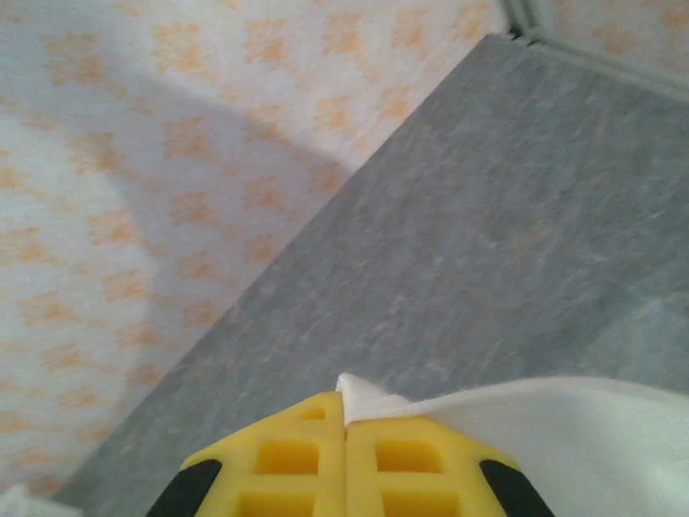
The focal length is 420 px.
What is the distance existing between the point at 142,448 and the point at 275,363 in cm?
28.5

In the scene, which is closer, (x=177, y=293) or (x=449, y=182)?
(x=449, y=182)

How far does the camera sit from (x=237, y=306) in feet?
2.148

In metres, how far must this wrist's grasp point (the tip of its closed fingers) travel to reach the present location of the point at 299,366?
0.461

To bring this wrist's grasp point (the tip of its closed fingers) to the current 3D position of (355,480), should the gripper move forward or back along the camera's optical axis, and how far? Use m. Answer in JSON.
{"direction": "back", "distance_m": 0.034}

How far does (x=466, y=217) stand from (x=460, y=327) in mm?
131

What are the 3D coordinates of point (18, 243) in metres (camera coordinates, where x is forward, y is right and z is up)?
(0.466, -0.370, 0.012)

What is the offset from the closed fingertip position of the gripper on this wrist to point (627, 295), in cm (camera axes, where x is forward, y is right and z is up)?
(26.8, 24.1, 0.0)

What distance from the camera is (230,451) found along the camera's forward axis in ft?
0.219

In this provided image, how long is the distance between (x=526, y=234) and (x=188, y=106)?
39.0 centimetres

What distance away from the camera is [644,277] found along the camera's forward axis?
1.180 ft

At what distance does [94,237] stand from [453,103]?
0.487 m

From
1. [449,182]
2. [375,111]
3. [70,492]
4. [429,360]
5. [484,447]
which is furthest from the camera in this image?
[70,492]

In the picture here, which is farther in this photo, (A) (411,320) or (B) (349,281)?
(B) (349,281)

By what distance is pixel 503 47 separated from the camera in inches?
21.84

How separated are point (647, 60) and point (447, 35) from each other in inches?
9.26

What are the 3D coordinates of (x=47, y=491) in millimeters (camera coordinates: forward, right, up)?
(726, -523, -412)

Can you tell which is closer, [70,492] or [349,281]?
[349,281]

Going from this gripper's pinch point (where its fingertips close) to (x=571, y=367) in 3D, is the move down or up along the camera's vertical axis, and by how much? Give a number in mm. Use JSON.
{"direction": "down", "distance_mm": 63}

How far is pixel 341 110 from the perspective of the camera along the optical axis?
553 millimetres

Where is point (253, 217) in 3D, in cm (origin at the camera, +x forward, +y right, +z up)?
(58.8, -13.3, 5.3)

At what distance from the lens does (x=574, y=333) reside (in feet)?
1.225

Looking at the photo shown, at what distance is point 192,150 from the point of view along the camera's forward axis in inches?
19.45

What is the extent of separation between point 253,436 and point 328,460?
0.58 inches

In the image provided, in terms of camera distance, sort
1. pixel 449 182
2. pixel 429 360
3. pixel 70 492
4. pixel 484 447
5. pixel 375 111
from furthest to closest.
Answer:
pixel 70 492
pixel 375 111
pixel 449 182
pixel 429 360
pixel 484 447

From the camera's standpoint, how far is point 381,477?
6.0cm

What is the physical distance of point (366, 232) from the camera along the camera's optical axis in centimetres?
56.3
